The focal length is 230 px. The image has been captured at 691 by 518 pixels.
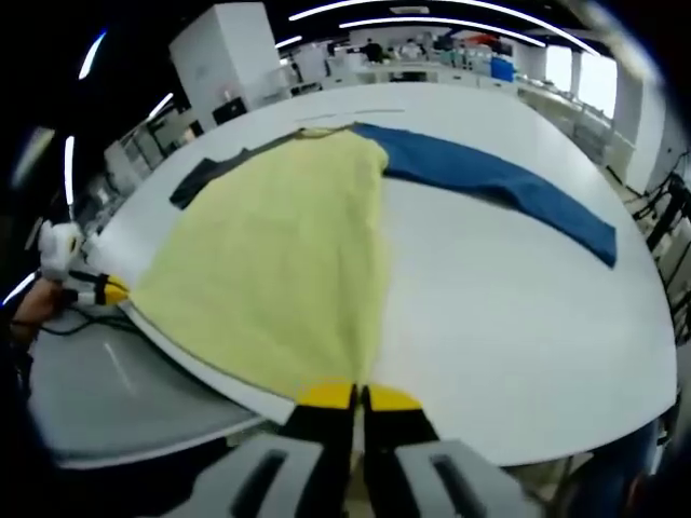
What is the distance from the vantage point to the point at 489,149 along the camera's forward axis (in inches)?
10.13

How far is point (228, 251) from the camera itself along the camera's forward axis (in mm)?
207

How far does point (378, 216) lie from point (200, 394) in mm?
220

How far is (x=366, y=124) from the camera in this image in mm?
354

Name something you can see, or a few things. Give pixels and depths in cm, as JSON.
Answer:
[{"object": "blue sleeve", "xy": [497, 185], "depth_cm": 18.2}]

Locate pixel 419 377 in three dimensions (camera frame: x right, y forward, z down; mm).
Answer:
(38, 119, 57)

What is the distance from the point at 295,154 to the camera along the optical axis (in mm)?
294

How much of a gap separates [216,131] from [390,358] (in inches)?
53.09

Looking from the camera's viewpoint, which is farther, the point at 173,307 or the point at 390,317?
the point at 173,307

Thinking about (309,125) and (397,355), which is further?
(309,125)

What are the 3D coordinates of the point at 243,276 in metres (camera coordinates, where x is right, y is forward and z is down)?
(-0.097, 0.183, -0.001)

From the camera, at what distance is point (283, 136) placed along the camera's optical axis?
40.9cm

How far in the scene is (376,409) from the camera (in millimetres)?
84

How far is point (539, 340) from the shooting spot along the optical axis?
0.359 ft

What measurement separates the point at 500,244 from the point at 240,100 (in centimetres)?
304.9

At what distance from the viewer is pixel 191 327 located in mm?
168

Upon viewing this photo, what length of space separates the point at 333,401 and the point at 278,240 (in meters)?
0.153

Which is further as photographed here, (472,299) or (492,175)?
(492,175)
